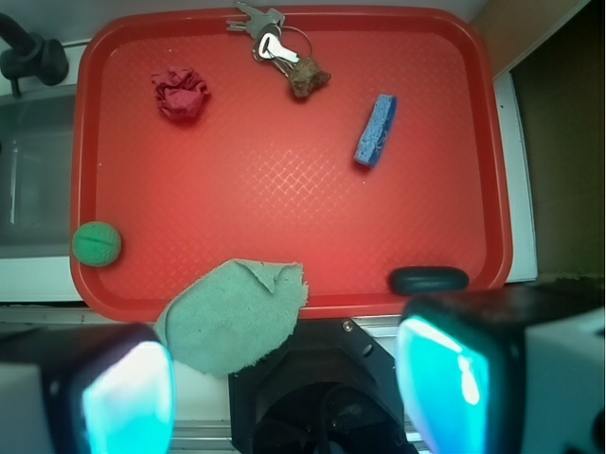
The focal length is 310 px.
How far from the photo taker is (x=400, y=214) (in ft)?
1.033

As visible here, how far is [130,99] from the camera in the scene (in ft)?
1.073

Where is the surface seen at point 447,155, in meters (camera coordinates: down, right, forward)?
(-0.080, 0.167, 0.321)

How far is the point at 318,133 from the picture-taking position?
0.322 metres

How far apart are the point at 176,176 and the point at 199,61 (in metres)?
0.131

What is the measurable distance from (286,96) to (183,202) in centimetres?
15.4

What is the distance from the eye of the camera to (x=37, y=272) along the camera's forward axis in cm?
31.1

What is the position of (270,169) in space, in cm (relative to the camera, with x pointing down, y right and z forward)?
(-6.3, -1.8, 32.1)

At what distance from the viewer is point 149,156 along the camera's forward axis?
321 mm

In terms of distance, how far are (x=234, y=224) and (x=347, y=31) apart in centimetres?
24.6

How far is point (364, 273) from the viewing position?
308mm

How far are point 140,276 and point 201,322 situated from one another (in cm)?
8.0

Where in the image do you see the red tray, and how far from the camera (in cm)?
[285,181], 31.9 cm

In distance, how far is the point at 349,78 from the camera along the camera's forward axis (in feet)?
1.074

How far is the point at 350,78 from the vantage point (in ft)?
1.074
